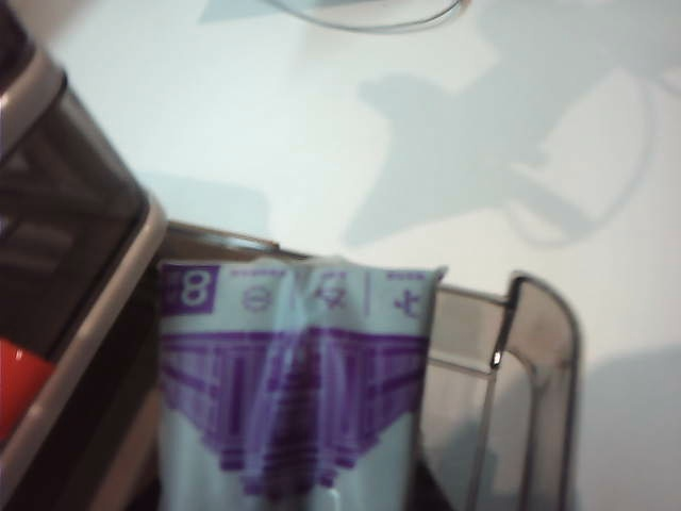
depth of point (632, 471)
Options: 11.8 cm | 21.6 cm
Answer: 21.6 cm
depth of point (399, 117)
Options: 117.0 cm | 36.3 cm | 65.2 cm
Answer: 36.3 cm
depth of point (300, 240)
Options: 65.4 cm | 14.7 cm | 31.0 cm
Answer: 31.0 cm
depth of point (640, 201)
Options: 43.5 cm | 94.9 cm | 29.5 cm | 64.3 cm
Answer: 29.5 cm
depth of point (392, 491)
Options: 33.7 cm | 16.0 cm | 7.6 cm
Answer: 7.6 cm
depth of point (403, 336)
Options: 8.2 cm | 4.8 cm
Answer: 8.2 cm
